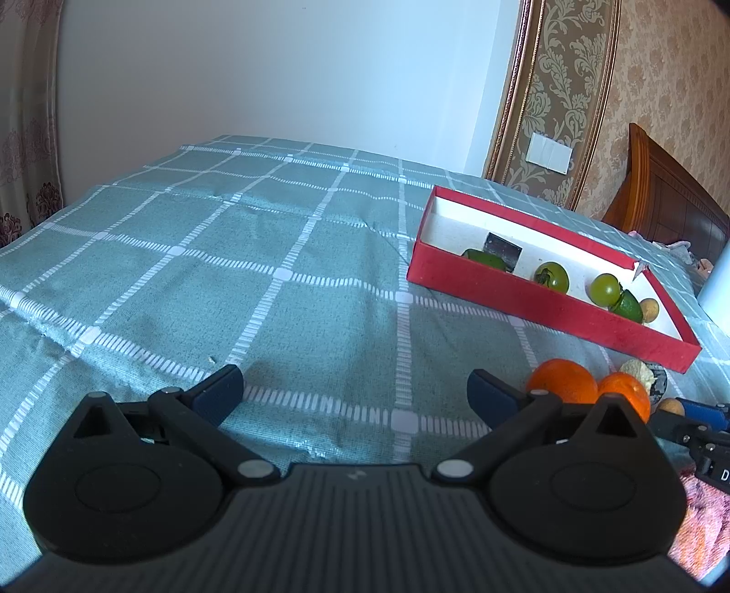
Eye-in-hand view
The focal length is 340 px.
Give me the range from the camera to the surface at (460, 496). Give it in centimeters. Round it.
It's 5 centimeters away.
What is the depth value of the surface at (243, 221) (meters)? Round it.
About 0.29 meters.
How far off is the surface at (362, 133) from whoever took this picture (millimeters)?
Estimated at 808 millimeters.
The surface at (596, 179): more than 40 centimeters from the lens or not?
yep
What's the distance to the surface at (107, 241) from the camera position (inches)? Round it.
Approximately 9 inches.
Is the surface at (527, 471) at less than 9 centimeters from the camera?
yep
